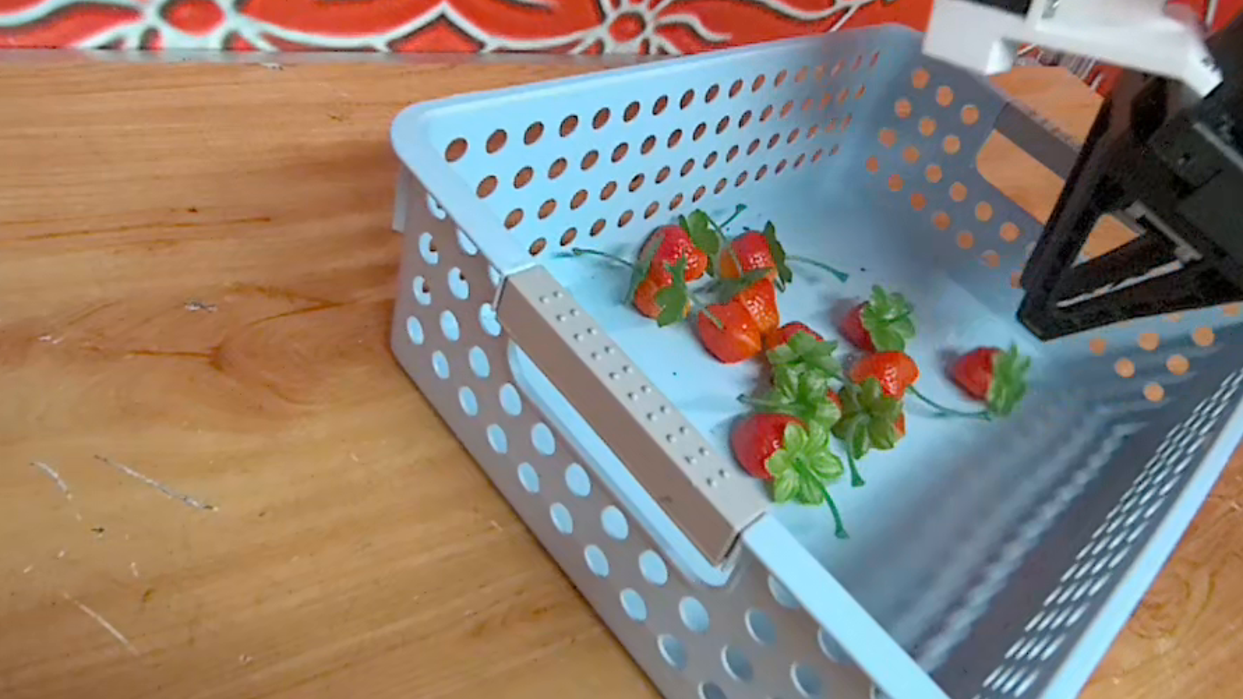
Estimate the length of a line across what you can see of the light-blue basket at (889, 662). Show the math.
Real span ≈ 21.5 cm
Edge pixels: (625, 67), (1103, 654)
Apparent span = sqrt((1103 - 625)^2 + (654 - 67)^2) = 757 px
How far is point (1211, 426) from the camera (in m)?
0.30
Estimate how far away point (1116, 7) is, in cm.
30.3
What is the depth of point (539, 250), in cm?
33.8
